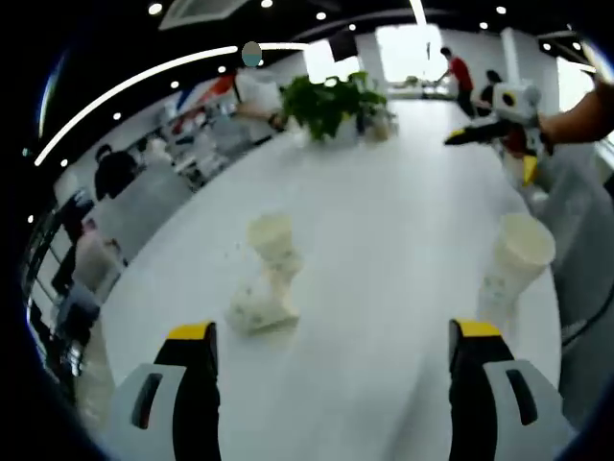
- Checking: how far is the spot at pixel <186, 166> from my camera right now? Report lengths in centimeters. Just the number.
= 202.1
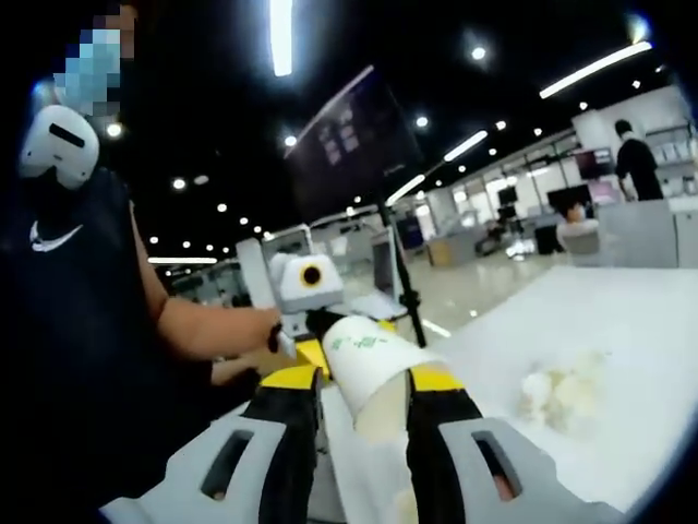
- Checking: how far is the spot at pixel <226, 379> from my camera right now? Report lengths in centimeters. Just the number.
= 73.5
